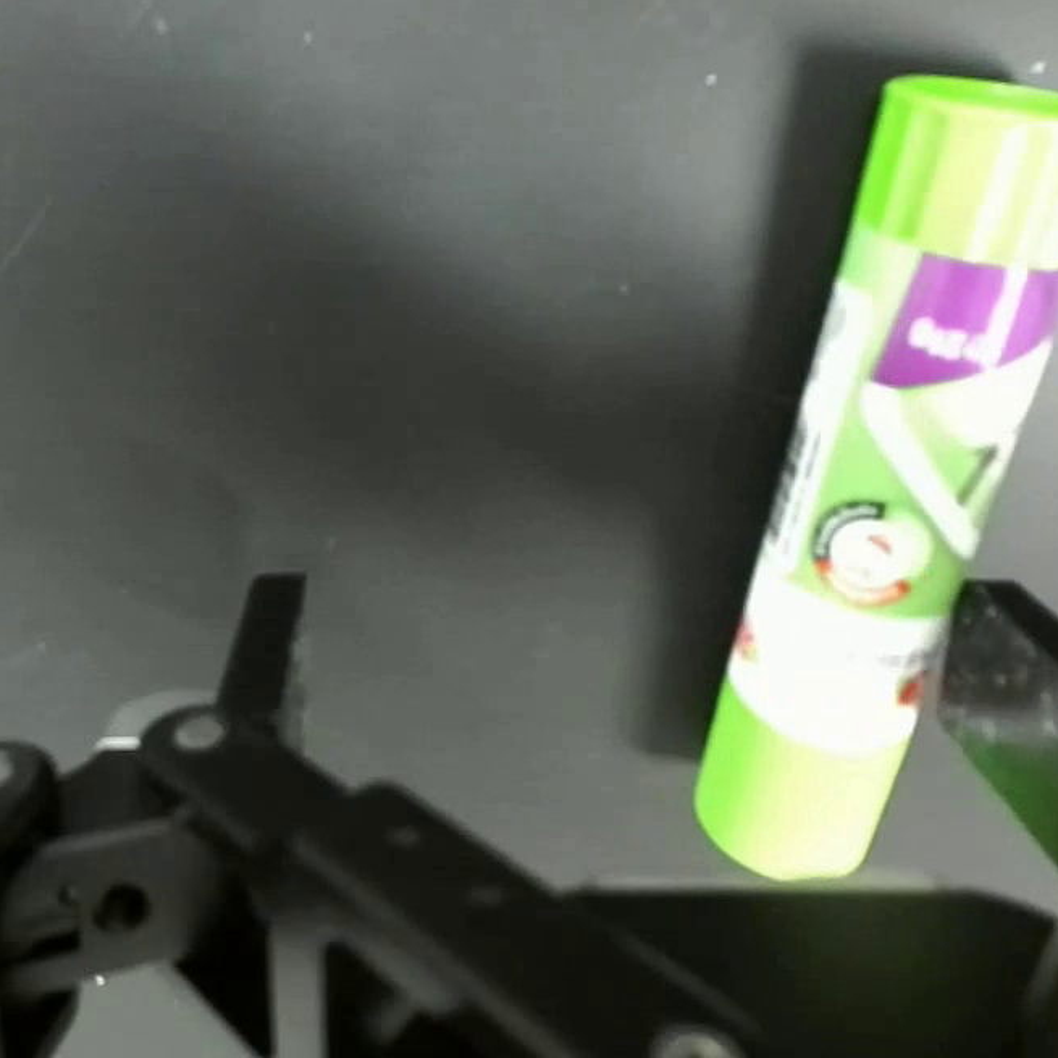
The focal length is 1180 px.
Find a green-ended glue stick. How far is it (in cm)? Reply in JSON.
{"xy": [992, 155], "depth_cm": 12.9}
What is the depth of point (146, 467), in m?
0.164
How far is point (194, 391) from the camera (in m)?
0.159
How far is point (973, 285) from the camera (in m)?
0.134
